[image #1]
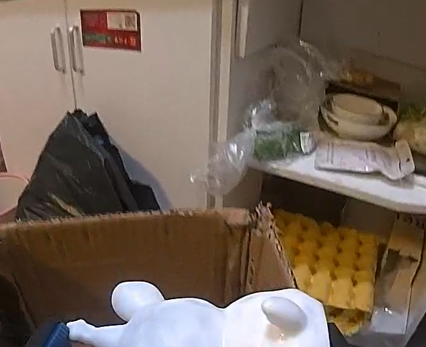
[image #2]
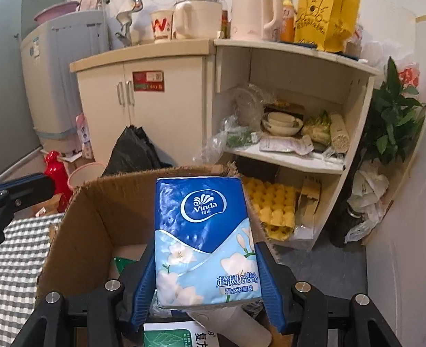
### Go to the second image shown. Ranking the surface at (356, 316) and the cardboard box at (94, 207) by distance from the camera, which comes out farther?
the cardboard box at (94, 207)

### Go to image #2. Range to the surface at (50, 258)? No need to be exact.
roughly 0.16 m

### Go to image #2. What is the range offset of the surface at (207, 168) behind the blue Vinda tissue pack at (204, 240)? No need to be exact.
roughly 0.19 m

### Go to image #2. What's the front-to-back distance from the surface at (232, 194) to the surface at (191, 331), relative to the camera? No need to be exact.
roughly 0.05 m

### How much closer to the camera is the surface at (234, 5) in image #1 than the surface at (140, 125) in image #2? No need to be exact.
0.18 m

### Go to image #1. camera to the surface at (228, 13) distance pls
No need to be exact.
roughly 0.61 m

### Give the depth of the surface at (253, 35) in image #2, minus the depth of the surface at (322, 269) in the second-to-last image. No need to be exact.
-0.31 m

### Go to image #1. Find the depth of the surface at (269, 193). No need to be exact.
roughly 1.06 m

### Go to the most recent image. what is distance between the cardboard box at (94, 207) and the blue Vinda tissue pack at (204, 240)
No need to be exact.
roughly 0.25 m

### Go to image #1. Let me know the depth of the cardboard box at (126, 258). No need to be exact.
roughly 0.30 m

